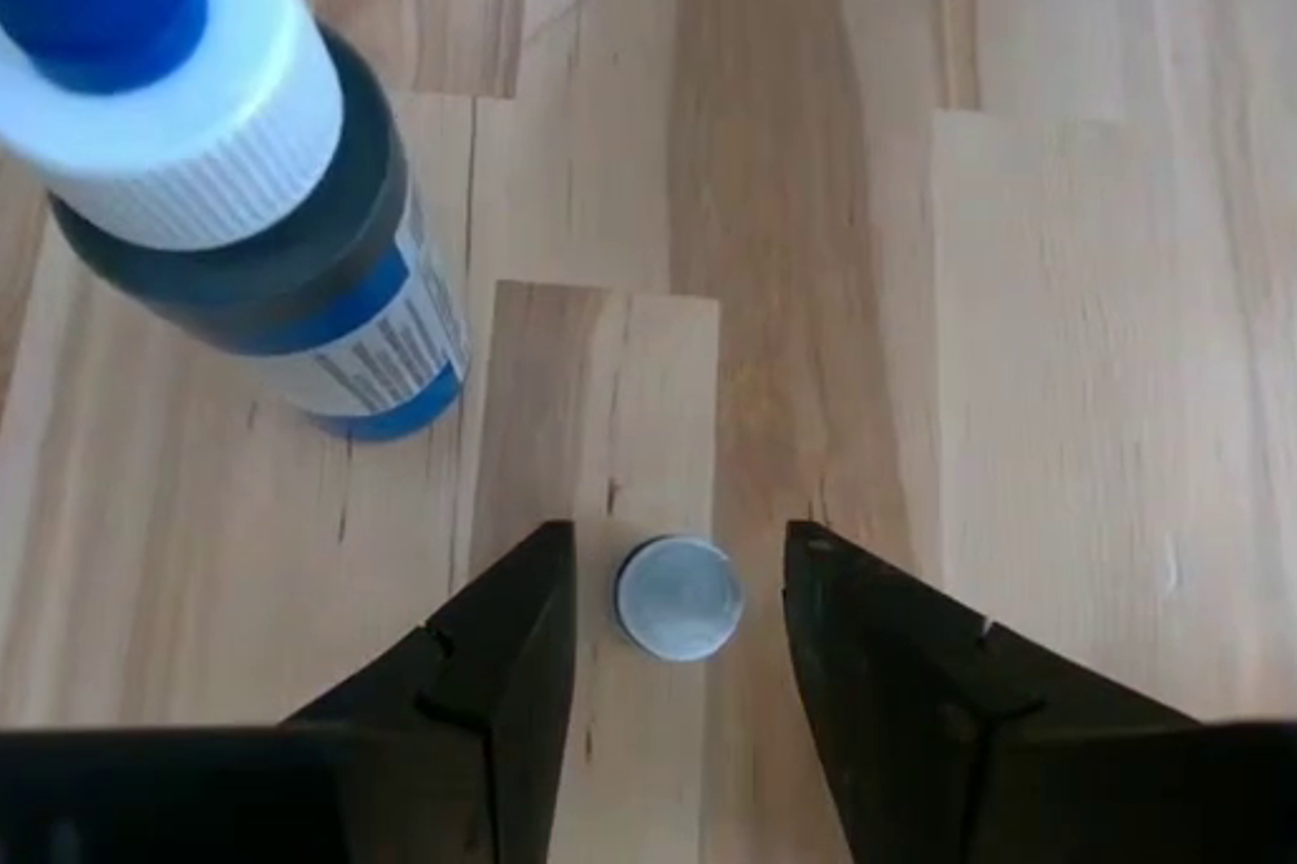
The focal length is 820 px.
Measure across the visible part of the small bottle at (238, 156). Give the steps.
Physical size ≈ 3.2 cm
Opposite edges: (92, 269), (364, 60)
Size in the image = √((364 − 92)² + (269 − 60)²) = 343 px
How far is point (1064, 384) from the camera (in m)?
0.157
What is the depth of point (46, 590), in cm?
14.0
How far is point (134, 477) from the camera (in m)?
0.145
